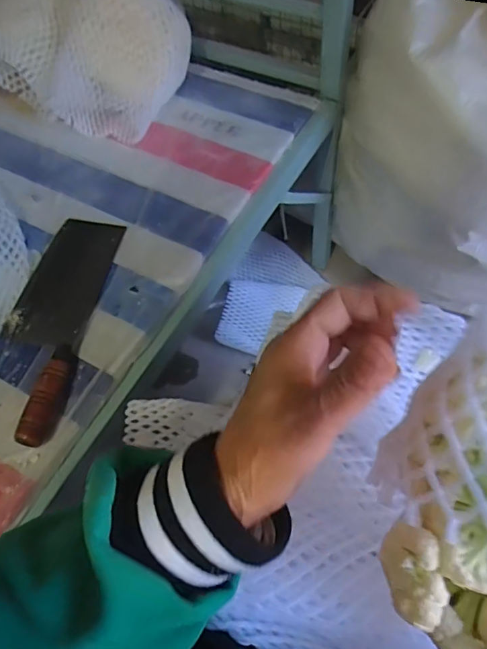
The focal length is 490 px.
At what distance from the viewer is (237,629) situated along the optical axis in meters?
0.314

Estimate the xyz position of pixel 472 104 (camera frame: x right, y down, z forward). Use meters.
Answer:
(0.265, -0.252, 0.577)

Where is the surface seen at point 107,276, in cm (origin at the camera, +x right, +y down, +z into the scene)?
(-15.8, -5.4, 59.2)

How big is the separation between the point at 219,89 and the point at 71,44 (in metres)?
0.213

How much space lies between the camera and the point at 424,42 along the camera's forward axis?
0.582m

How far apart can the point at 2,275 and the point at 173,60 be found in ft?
1.253

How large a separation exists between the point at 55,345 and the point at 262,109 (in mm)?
467

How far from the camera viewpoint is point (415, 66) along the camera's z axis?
59.2 centimetres

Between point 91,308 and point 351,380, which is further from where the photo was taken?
point 91,308

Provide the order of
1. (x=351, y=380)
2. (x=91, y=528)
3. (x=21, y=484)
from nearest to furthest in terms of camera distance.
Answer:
(x=351, y=380)
(x=91, y=528)
(x=21, y=484)

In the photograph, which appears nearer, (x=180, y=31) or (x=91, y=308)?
(x=91, y=308)

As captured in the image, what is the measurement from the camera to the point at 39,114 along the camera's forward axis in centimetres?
75.2

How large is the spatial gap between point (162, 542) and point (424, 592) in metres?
0.117

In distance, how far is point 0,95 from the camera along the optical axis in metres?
0.803

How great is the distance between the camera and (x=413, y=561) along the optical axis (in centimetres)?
20.1

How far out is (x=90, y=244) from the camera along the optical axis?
2.021 feet

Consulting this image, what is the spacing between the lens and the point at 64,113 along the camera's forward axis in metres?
0.706

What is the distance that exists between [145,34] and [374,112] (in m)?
0.320

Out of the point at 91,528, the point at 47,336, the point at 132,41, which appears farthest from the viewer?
the point at 132,41

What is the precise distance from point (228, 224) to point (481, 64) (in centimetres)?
34.6

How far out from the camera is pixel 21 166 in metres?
0.710

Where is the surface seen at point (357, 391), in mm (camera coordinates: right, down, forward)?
(47, 28, 198)

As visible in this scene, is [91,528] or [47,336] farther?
[47,336]
